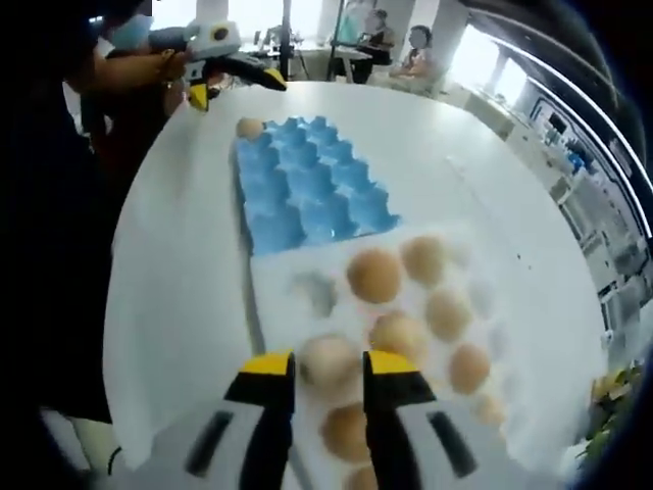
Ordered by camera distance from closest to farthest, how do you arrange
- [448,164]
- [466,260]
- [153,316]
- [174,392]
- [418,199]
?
[174,392], [153,316], [466,260], [418,199], [448,164]

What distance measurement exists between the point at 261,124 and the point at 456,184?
323 mm

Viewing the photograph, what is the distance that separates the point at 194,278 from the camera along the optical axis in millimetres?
172

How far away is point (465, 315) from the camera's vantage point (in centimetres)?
14.3

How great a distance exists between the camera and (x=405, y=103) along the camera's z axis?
0.510m

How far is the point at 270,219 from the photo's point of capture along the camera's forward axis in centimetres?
18.6

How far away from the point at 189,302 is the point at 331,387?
14.0cm

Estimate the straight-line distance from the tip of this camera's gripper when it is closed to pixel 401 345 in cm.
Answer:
3.8

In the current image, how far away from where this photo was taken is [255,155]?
231mm

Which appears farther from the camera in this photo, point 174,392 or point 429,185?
point 429,185

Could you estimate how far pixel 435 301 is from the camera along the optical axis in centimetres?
15.4

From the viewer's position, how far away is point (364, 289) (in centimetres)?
15.1

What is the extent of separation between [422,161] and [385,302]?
0.283 m

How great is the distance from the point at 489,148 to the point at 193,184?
2.474 ft

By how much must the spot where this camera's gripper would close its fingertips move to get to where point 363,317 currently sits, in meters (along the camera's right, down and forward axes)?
(0.013, -0.008, 0.018)

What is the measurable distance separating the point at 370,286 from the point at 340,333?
0.040m

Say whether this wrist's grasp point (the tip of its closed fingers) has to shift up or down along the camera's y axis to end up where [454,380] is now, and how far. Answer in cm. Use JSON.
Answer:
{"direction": "down", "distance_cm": 4.3}

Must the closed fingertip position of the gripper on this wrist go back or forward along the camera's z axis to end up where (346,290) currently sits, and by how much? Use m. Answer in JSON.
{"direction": "forward", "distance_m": 0.027}

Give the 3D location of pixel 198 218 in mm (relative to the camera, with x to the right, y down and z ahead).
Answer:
(-146, -36, 205)

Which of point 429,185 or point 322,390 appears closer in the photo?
point 322,390

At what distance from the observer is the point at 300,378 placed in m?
0.121

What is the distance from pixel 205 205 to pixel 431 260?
9.50 inches

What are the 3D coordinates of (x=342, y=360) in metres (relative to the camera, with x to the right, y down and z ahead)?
(0.008, 0.069, 0.122)

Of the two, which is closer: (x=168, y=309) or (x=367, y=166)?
(x=168, y=309)

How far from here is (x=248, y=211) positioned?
0.180m

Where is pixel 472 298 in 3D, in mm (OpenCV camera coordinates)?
(135, 45, 167)

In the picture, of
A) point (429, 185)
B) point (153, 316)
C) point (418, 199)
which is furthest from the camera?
point (429, 185)
